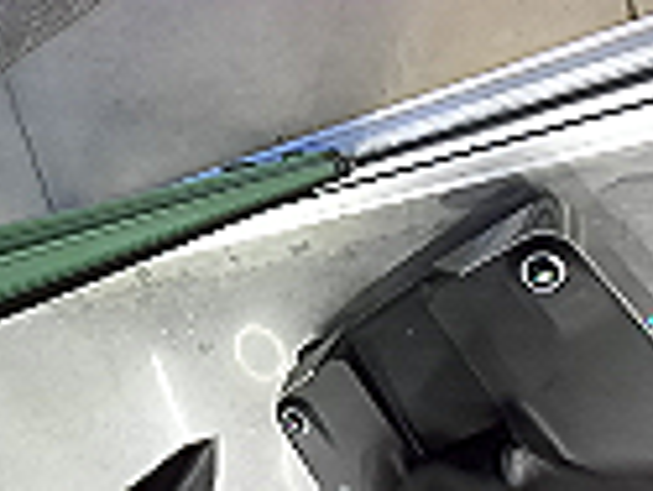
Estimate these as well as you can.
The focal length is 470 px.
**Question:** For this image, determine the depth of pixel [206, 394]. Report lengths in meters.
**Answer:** 1.42

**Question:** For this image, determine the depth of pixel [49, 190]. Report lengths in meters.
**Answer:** 1.44

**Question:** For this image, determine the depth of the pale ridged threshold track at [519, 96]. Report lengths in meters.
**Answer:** 0.81

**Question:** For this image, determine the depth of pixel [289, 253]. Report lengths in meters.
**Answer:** 1.16

